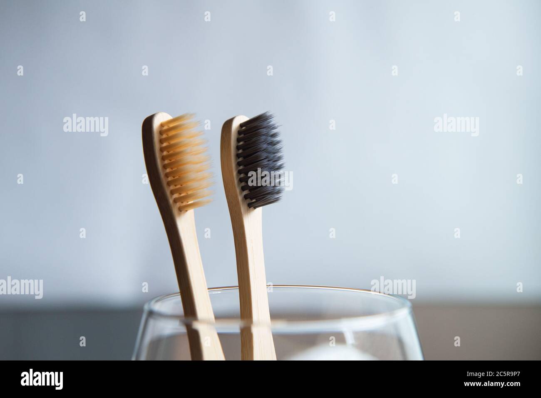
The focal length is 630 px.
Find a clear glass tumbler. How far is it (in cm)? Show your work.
Location: (292, 324)
Edge pixels: (139, 329), (414, 324)
Size in pixels = √((414 - 139)² + (329 - 324)²) = 275 px
Real size ≈ 6.6 cm
Depth = focal length × real size / size in pixels = 630 × 6.6 / 275 = 15.1 cm
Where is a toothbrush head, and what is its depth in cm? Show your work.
Location: (184, 162)
Edge pixels: (176, 117), (192, 208)
Size in pixels = √((192 - 176)² + (208 - 117)²) = 92 px
Real size ≈ 2.9 cm
Depth = focal length × real size / size in pixels = 630 × 2.9 / 92 = 19.9 cm
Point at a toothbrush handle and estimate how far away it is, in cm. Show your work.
Location: (253, 289)
Edge pixels: (248, 210), (259, 359)
Size in pixels = √((259 - 248)² + (359 - 210)²) = 149 px
Real size ≈ 4.7 cm
Depth = focal length × real size / size in pixels = 630 × 4.7 / 149 = 19.9 cm
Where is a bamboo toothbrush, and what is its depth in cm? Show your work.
Location: (178, 220)
Edge pixels: (167, 114), (204, 359)
Size in pixels = √((204 - 167)² + (359 - 114)²) = 248 px
Real size ≈ 7.7 cm
Depth = focal length × real size / size in pixels = 630 × 7.7 / 248 = 19.6 cm
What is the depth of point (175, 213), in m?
0.196
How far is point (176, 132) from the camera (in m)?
0.193
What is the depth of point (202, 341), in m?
0.144
